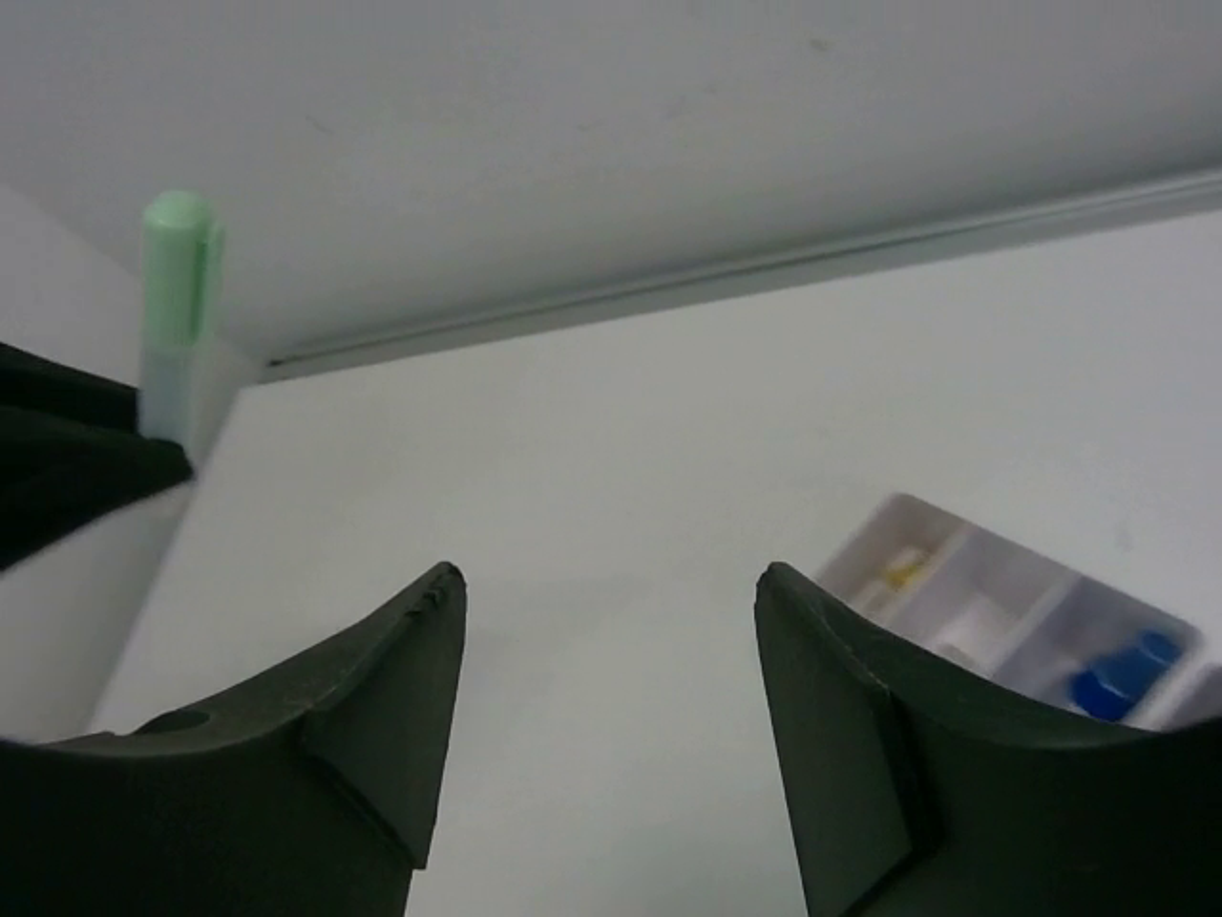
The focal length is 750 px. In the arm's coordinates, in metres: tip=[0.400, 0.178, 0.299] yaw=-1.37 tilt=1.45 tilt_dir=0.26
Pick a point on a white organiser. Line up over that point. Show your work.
White organiser: at (986, 602)
Where the gripper would land: (890, 813)
Offset right in the picture ≈ 0.069 m
Offset up in the picture ≈ 0.065 m
Picture right, in the arm's axes = (cos(yaw), sin(yaw)) = (cos(-1.37), sin(-1.37)) = (0.199, -0.980)
Picture up, in the arm's axes = (-sin(yaw), cos(yaw)) = (0.980, 0.199)
Move = offset right × picture right + offset up × picture up = 0.069 × (0.199, -0.980) + 0.065 × (0.980, 0.199) = (0.077, -0.055) m
Goal = tip + move = (0.400, 0.178) + (0.077, -0.055) = (0.477, 0.123) m
Length of the move = √(0.077² + (-0.055)²) = 0.095 m
Already lined up (within 0.02 m)? 0.095 ≥ 0.02, so no
